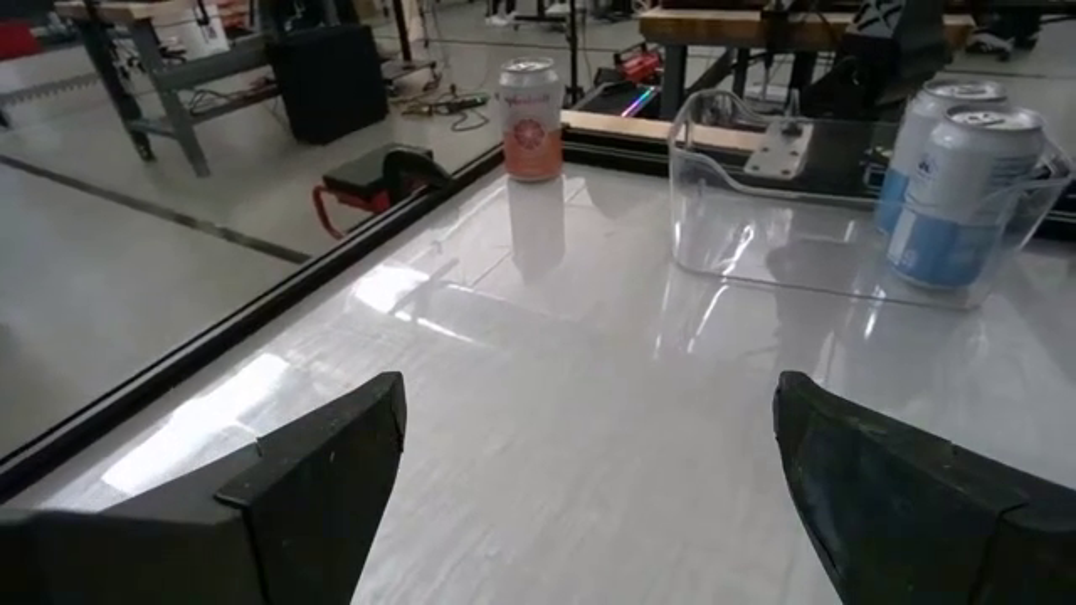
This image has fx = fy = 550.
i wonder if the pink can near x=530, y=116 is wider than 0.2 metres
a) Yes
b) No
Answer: b
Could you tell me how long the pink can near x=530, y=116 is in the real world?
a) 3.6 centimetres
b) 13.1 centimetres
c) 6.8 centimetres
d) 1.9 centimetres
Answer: b
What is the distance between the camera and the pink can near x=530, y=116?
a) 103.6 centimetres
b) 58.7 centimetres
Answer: b
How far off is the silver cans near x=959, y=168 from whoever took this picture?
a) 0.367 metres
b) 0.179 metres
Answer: a
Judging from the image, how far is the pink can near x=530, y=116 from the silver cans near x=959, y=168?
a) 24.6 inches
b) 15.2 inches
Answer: b
